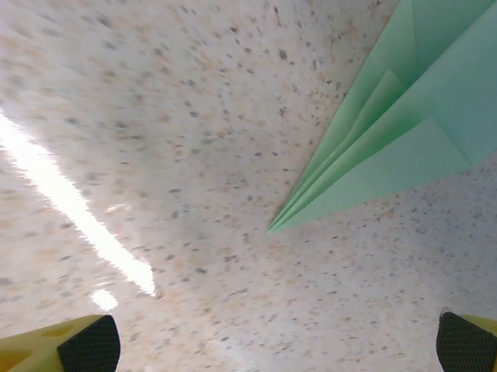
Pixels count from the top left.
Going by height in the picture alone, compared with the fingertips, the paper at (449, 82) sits higher.
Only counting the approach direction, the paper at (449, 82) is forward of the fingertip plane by 8 cm.
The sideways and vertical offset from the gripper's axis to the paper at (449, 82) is 7 cm right and 6 cm up.
